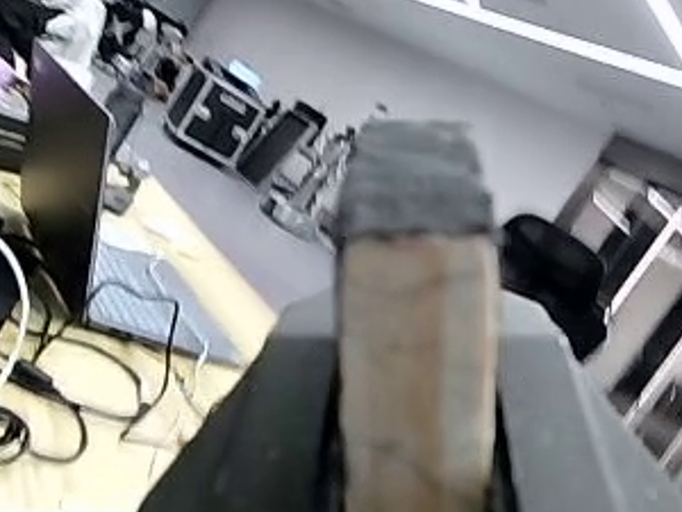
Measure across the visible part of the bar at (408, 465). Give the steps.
Real size ≈ 1.4 cm
Endpoints: (344, 465), (492, 465)
Size in the image = 492 - 344 = 148 px
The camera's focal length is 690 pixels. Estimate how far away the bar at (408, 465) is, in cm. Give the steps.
Depth = focal length * real size / size in the image = 690 * 1.4 / 148 = 6.5 cm
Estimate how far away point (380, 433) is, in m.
0.064
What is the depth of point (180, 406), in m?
0.720
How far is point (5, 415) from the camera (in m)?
0.529
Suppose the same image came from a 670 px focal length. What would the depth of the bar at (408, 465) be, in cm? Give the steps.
Depth = focal length * real size / size in the image = 670 * 1.4 / 148 = 6.3 cm
